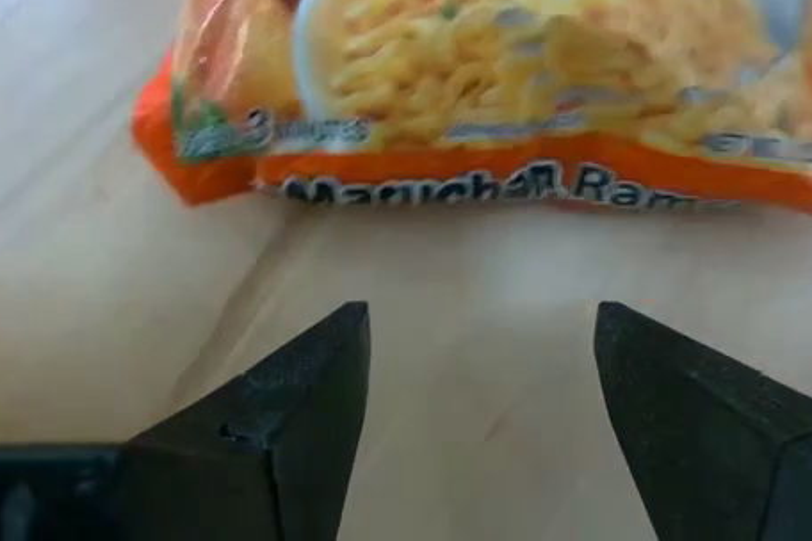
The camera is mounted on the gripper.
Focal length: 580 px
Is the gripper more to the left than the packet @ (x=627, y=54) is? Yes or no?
yes
